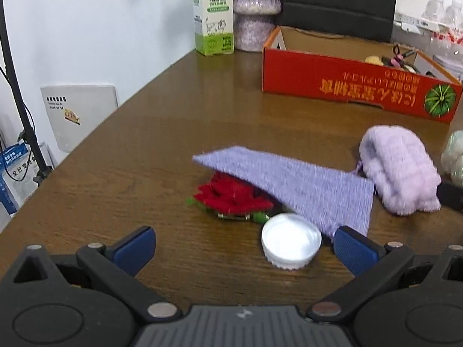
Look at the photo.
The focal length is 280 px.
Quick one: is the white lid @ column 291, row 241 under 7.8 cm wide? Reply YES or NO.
YES

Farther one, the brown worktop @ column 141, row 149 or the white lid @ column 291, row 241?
The brown worktop, by depth.

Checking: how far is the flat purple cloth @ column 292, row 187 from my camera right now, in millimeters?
That's 199 mm.

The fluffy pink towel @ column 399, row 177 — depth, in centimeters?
Depth: 21.3 cm.

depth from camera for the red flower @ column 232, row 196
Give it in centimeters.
Roughly 18.8 cm.

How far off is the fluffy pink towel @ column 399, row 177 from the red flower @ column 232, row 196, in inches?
About 5.6 in.

